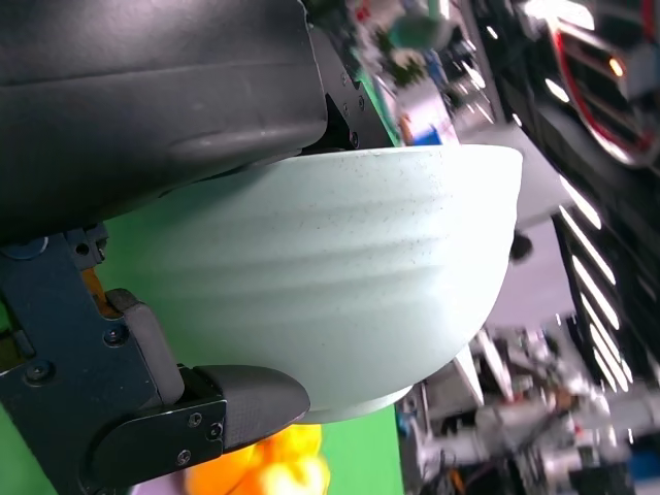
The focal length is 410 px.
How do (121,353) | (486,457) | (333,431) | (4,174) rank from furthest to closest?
(486,457), (333,431), (121,353), (4,174)

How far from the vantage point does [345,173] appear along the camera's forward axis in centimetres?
7.8

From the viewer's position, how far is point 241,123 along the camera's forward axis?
61mm

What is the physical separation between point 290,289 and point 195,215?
24 millimetres

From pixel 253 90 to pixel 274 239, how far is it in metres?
0.03

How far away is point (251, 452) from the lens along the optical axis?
0.26m

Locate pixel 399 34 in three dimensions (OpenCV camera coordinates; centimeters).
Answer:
(20.9, -71.9, 135.1)

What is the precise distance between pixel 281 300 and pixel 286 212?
2.0 centimetres

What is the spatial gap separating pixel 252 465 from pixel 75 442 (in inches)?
8.96

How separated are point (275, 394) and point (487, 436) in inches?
130.05

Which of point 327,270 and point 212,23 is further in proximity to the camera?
point 327,270

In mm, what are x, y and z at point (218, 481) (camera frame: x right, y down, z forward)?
(-73, 143, 247)

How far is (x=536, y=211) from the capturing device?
4.110ft

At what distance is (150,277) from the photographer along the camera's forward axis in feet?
0.29

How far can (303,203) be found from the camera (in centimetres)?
7.9

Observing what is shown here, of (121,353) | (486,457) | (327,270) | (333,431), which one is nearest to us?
(121,353)

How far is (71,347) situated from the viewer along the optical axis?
6.0cm

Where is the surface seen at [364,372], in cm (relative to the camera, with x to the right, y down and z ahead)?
(0.7, 3.0, 9.9)

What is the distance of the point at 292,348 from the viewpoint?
0.09 metres

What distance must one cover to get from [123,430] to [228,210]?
42 millimetres

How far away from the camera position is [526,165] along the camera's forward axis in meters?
1.40

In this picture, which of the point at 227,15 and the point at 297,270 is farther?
the point at 297,270

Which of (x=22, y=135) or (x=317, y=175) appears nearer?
(x=22, y=135)
